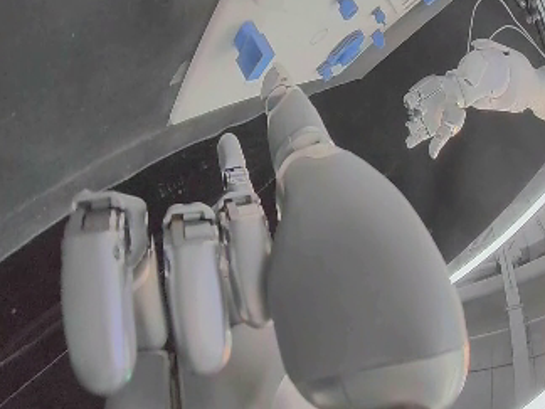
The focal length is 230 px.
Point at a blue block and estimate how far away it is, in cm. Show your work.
Pixel: (253, 58)
Edges: (237, 57), (268, 42)
Apparent size = √((268 − 237)² + (57 − 42)²) = 34 px
Real size ≈ 2.1 cm
Depth = focal length × real size ÷ apparent size = 230 × 2.1 ÷ 34 = 14.2 cm
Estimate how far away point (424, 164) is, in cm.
108.1
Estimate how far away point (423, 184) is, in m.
1.103
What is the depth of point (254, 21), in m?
0.135
